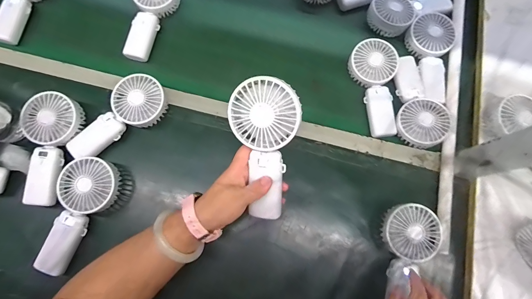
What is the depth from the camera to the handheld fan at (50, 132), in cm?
47.2
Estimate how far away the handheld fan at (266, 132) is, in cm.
36.0
